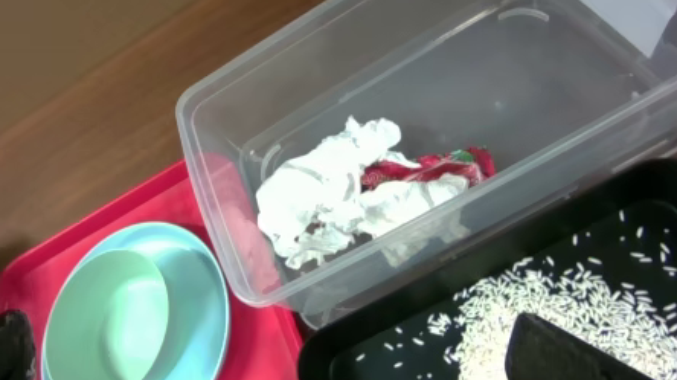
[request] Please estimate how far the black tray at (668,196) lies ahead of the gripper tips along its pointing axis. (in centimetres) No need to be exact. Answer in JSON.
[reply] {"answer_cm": 20}
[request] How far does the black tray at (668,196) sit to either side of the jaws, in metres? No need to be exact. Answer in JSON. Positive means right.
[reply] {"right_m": 0.25}
